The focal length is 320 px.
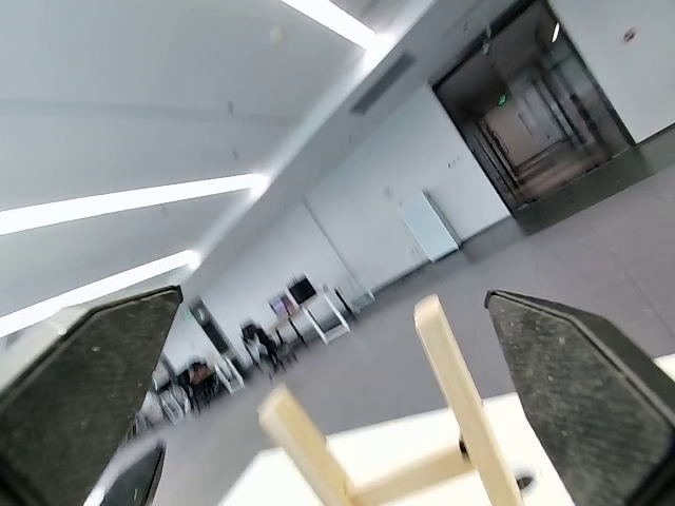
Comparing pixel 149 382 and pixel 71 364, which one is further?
pixel 149 382

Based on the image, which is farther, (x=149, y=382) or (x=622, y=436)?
(x=149, y=382)

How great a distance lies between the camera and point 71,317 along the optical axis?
0.062 meters

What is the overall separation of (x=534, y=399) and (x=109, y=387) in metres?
0.095

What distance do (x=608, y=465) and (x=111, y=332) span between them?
0.324 feet

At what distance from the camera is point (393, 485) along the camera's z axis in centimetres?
25.1

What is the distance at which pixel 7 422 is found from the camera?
0.151 ft

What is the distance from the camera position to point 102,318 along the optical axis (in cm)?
6.6

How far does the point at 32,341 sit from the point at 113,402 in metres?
0.019

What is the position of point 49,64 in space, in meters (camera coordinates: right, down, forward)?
(-1.427, -1.033, 1.558)

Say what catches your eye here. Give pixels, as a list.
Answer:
- dark doorway (534,132)
- tiny green sign (503,99)

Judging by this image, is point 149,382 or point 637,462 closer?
point 637,462

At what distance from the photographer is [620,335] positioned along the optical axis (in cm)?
6.0

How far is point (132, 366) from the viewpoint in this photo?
7.4cm

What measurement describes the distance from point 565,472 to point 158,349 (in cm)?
9.8

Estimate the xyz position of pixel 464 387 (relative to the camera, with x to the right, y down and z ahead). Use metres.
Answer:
(0.077, 0.069, 0.192)

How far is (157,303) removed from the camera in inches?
3.33

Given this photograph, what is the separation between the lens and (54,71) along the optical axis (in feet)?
5.258
